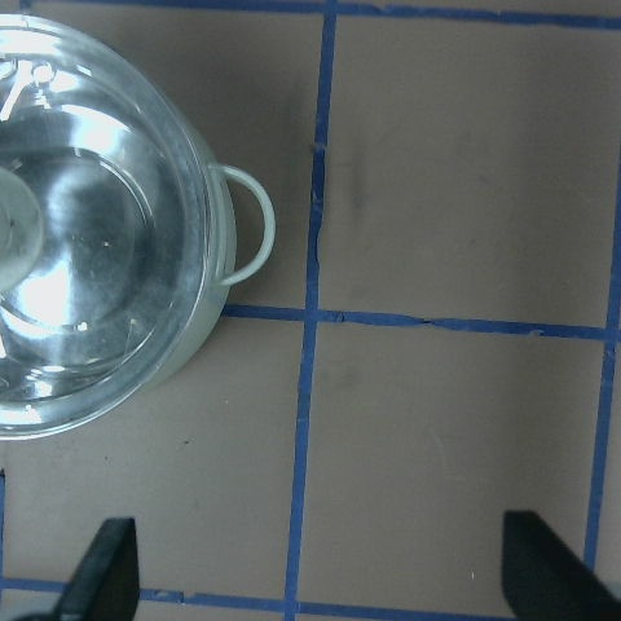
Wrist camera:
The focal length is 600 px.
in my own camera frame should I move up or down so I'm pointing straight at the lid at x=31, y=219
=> up
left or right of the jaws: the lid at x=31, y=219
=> left
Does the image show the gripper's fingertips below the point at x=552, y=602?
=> no
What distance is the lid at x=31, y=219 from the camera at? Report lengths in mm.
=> 314 millimeters
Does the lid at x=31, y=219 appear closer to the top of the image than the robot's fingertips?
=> yes
